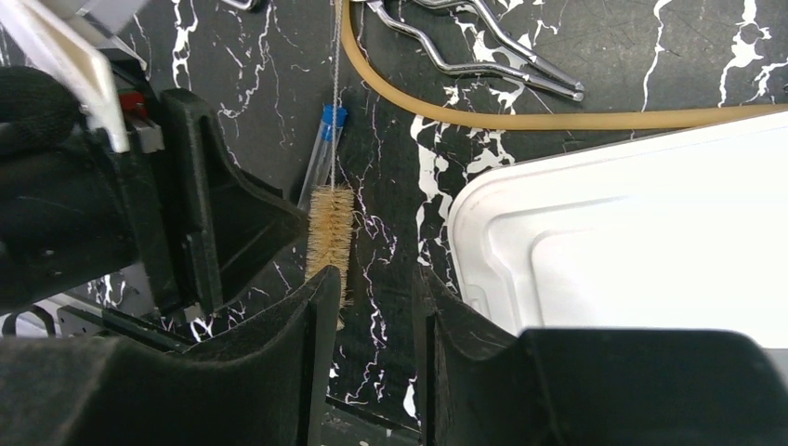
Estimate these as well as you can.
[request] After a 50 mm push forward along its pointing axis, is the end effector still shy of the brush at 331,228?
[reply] Yes.
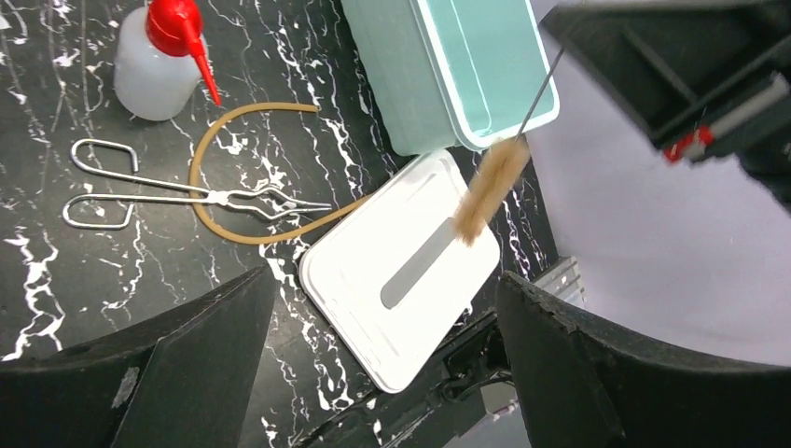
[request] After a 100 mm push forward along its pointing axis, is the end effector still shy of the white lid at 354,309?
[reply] Yes.
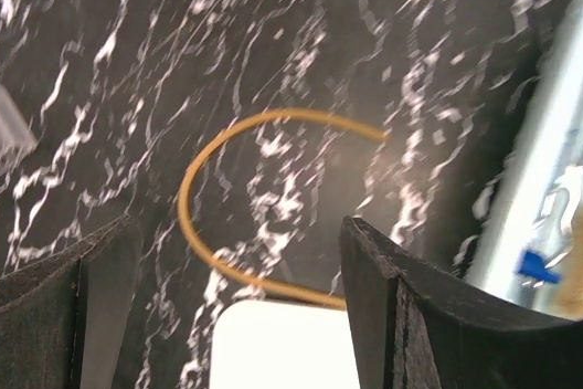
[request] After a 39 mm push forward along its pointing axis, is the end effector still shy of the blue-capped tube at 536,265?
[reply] Yes.
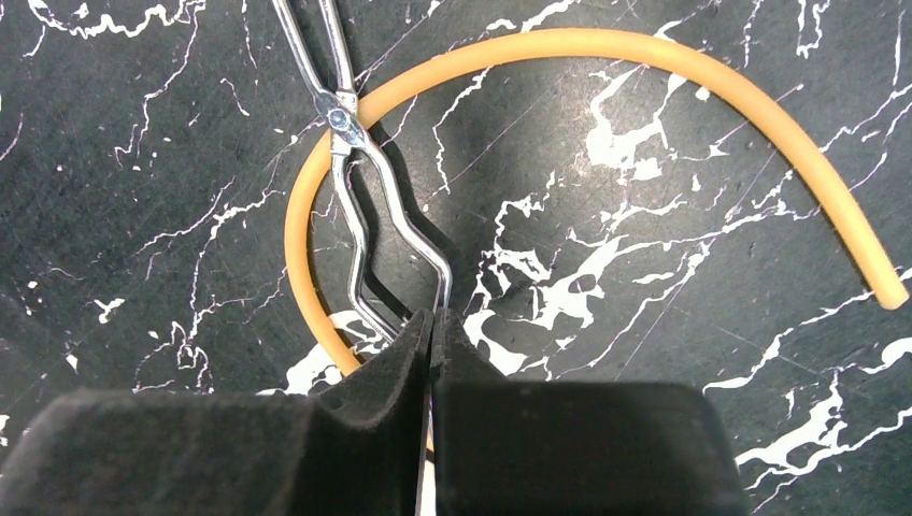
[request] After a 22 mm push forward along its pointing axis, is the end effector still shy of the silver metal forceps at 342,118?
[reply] Yes.
